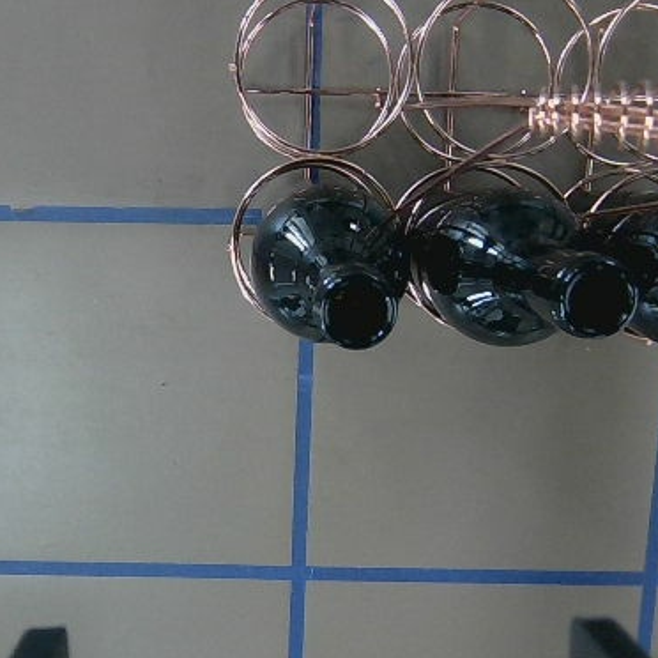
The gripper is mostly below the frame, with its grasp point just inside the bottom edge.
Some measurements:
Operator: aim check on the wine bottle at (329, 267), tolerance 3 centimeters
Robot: no
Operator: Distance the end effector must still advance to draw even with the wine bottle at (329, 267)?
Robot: approx. 15.1 centimeters
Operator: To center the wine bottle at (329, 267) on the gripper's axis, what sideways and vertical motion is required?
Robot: right: 1.6 centimeters, then up: 6.7 centimeters
